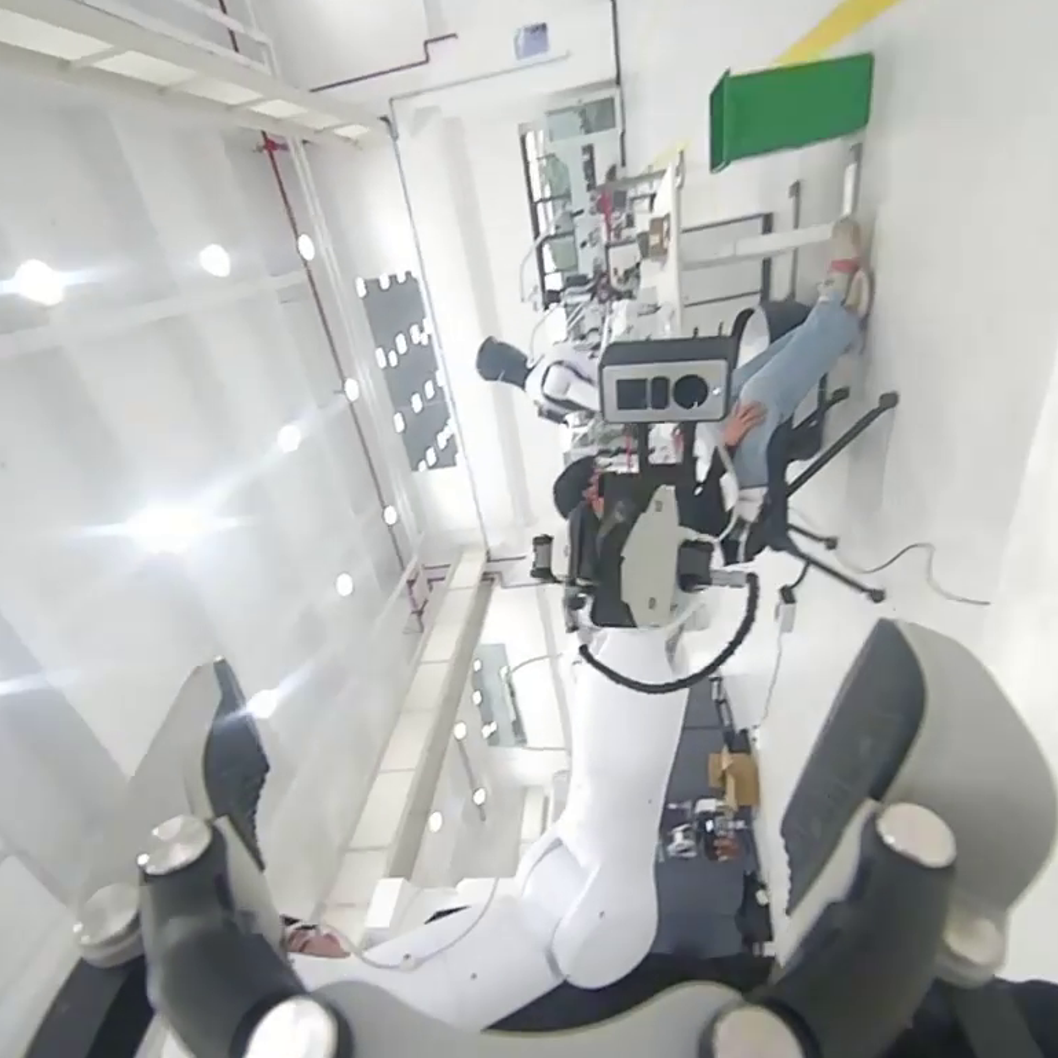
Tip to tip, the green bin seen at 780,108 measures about 50.1 centimetres.
